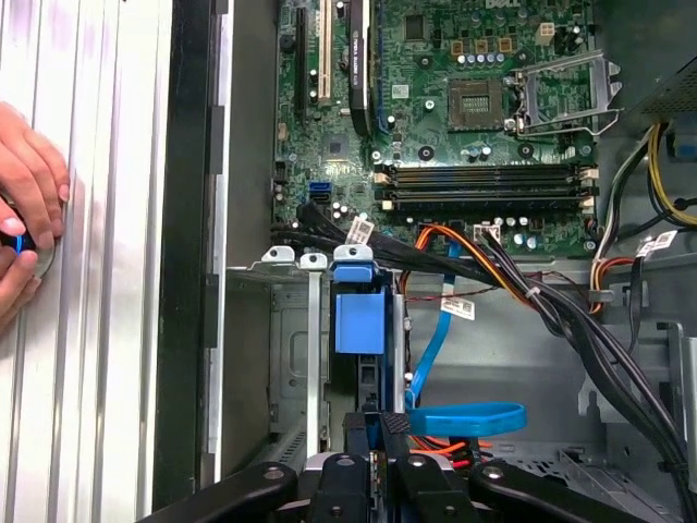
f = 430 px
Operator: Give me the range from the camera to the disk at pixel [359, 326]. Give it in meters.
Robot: ~0.192 m.
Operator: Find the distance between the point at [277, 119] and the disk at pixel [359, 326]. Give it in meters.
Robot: ~0.229 m.
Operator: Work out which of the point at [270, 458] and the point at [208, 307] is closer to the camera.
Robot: The point at [208, 307].
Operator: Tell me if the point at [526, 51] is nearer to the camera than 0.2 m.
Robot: No.
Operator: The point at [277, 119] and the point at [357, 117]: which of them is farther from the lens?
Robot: The point at [277, 119].
